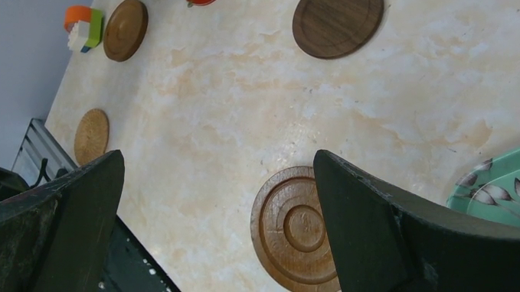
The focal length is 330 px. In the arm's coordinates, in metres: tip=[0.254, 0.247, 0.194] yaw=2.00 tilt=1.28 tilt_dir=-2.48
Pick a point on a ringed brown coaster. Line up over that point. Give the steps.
Ringed brown coaster: pixel (338, 12)
Going straight down, the gripper lands at: (351, 189)
Error right in the image ≈ 0.013 m, ignoring height (the point only appears left of the landing spot because of the viewpoint)
Error up in the image ≈ 0.166 m
Image right, in the arm's axes = (cos(yaw), sin(yaw)) = (cos(2.00), sin(2.00)) = (-0.416, 0.909)
Image up, in the arm's axes = (-sin(yaw), cos(yaw)) = (-0.909, -0.416)
Move = error right * image right + error up * image up = 0.013 * (-0.416, 0.909) + 0.166 * (-0.909, -0.416) = (-0.156, -0.057) m
New position = tip + move = (0.254, 0.247) + (-0.156, -0.057) = (0.098, 0.190) m
Distance to move = sqrt((-0.156)^2 + (-0.057)^2) = 0.166 m
Lined up already (within 0.02 m)? 0.166 >= 0.02, so no
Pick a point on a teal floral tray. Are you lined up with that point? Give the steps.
Teal floral tray: pixel (501, 193)
Going straight down, the gripper lands at: (351, 189)
Error right in the image ≈ 0.101 m
Error up in the image ≈ -0.010 m
Image right, in the arm's axes = (cos(yaw), sin(yaw)) = (cos(2.00), sin(2.00)) = (-0.416, 0.909)
Image up, in the arm's axes = (-sin(yaw), cos(yaw)) = (-0.909, -0.416)
Move = error right * image right + error up * image up = 0.101 * (-0.416, 0.909) + (-0.010) * (-0.909, -0.416) = (-0.033, 0.096) m
New position = tip + move = (0.254, 0.247) + (-0.033, 0.096) = (0.221, 0.343) m
Distance to move = sqrt((-0.033)^2 + 0.096^2) = 0.102 m
Lined up (within 0.02 m)? 0.102 >= 0.02, so no
